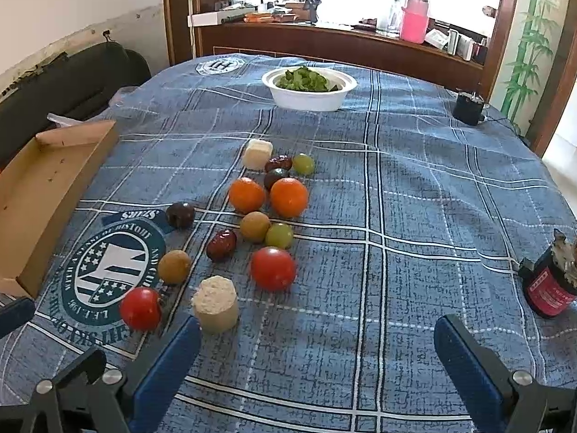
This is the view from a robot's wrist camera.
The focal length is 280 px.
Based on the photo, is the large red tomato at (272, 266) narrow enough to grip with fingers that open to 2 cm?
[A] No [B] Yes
A
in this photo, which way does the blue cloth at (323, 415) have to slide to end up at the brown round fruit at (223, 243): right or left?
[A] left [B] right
A
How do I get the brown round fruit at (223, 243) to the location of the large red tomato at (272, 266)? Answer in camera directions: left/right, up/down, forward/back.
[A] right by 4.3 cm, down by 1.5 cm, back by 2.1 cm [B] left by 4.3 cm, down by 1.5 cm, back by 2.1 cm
A
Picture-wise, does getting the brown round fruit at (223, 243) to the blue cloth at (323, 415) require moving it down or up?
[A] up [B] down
B
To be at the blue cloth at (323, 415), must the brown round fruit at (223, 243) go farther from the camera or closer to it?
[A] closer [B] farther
A
